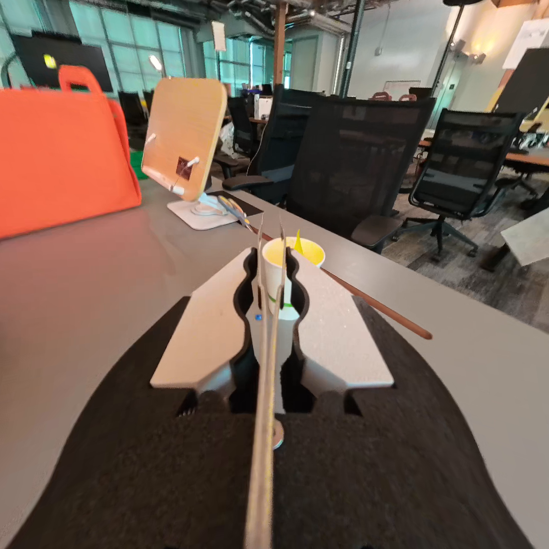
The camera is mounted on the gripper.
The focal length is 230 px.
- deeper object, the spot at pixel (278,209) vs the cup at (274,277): The spot at pixel (278,209).
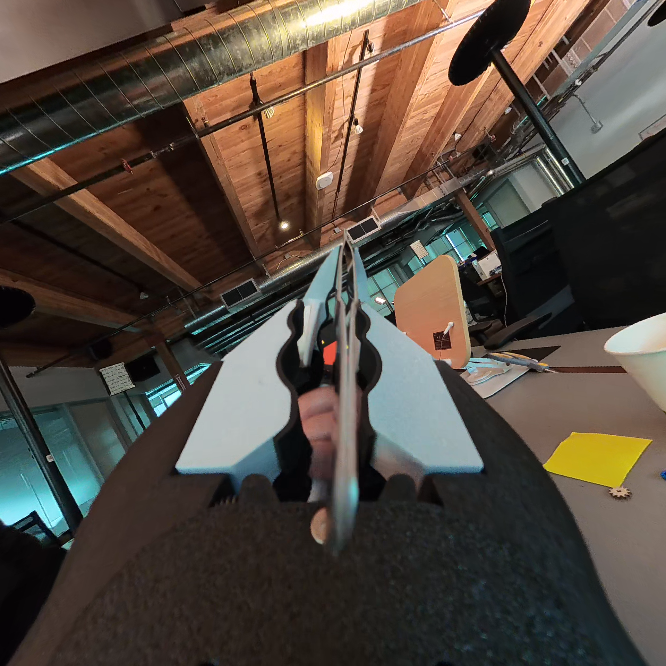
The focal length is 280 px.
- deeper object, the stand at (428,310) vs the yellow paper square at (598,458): The stand.
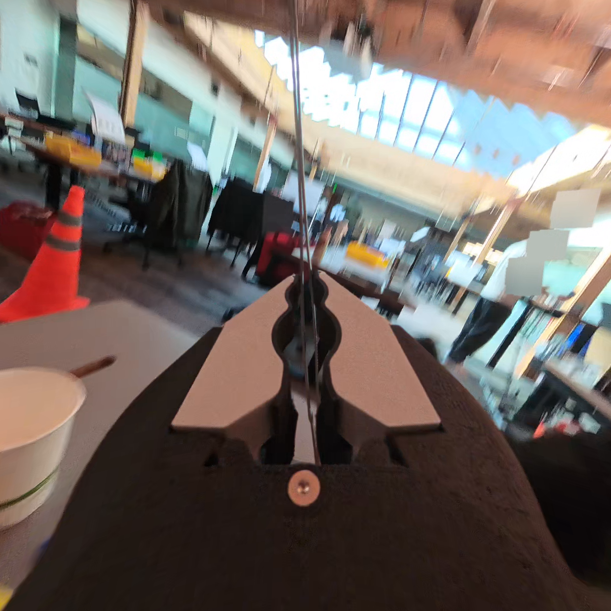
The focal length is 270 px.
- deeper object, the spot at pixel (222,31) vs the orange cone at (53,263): The spot at pixel (222,31).
